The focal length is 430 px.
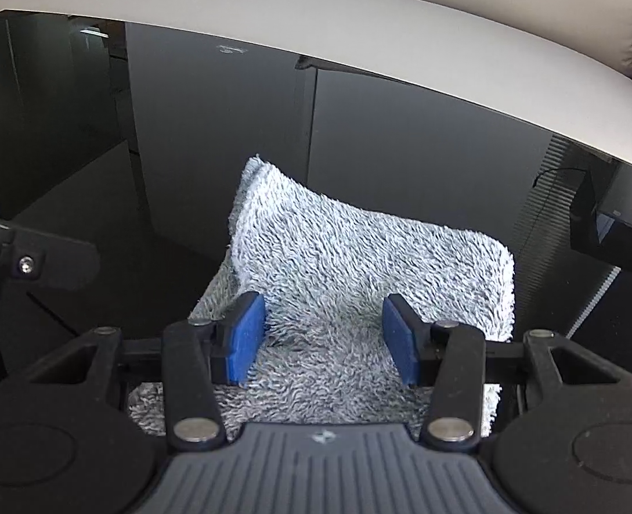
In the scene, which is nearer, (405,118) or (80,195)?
(80,195)

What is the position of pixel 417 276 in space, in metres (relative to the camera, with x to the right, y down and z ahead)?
(0.042, 0.008, 0.177)

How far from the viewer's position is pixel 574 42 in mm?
805

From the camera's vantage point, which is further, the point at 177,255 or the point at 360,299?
the point at 177,255

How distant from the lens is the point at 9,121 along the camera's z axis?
0.935 feet

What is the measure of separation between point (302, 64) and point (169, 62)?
13.4cm

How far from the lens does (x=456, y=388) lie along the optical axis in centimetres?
7.0

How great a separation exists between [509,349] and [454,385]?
0.096ft

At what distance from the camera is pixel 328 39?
1.802ft

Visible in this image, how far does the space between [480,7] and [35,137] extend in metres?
0.983

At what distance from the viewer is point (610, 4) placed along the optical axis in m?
0.703

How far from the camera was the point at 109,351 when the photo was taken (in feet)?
0.267

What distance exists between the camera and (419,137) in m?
0.306

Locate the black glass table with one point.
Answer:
[96, 127]

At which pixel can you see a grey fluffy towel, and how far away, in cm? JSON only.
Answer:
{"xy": [363, 278], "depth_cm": 17.5}

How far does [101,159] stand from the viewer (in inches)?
10.03

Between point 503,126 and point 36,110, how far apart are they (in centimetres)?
40.9

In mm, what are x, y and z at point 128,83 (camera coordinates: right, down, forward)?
(-172, -152, 341)

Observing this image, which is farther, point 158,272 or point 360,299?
point 158,272
